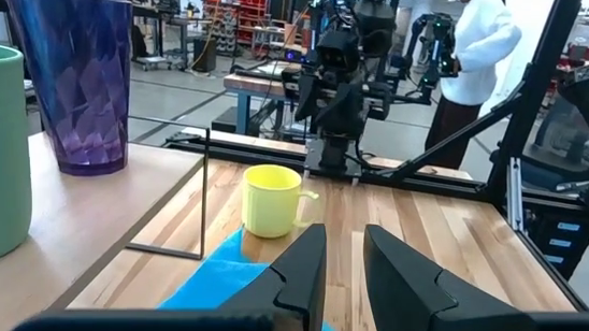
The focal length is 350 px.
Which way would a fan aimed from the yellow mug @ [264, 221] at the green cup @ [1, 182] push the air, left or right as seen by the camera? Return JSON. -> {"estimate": "left"}
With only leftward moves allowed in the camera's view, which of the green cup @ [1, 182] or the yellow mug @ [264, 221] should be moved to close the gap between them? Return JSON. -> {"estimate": "the yellow mug"}
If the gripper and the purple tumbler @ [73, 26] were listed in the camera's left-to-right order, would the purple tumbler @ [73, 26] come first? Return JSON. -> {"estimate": "yes"}
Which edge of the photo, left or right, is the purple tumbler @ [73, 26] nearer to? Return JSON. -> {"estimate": "left"}
